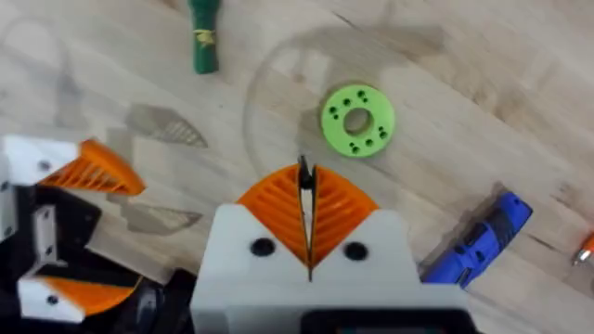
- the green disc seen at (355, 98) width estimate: 3.5 inches
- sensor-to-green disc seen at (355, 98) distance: 15.9 inches
